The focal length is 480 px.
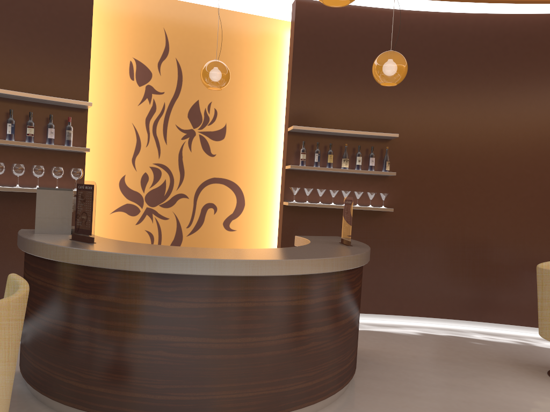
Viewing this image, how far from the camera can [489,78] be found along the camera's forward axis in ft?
18.7

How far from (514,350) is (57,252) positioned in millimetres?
4573

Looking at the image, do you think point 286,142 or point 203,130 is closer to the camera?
point 286,142

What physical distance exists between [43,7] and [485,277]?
5.64 metres

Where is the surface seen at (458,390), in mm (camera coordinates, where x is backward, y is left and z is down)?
(-3857, -1490, 1498)

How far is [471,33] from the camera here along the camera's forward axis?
5.70 metres

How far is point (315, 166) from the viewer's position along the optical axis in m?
5.52

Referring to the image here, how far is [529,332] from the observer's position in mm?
5757

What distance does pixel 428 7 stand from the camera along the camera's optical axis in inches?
229

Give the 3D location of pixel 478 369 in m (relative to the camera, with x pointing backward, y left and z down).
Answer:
(-4.38, -1.87, 1.51)

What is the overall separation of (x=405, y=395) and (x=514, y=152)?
11.2 feet

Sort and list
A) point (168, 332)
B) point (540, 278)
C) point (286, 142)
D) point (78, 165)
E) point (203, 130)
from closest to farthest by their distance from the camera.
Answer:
point (168, 332) < point (540, 278) < point (78, 165) < point (286, 142) < point (203, 130)

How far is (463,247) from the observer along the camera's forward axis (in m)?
5.77

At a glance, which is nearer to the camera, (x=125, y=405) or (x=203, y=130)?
(x=125, y=405)

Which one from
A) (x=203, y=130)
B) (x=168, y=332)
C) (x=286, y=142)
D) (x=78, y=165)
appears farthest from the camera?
(x=203, y=130)

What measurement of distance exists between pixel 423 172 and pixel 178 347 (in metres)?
3.97

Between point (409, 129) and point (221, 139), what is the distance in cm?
234

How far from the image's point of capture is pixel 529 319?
5663mm

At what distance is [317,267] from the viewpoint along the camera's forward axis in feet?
10.2

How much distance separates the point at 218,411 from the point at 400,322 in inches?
141

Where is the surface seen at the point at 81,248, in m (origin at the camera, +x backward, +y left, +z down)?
(-2.89, 1.18, 0.26)

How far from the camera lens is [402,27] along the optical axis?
18.8 feet

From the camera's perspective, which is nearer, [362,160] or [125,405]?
[125,405]
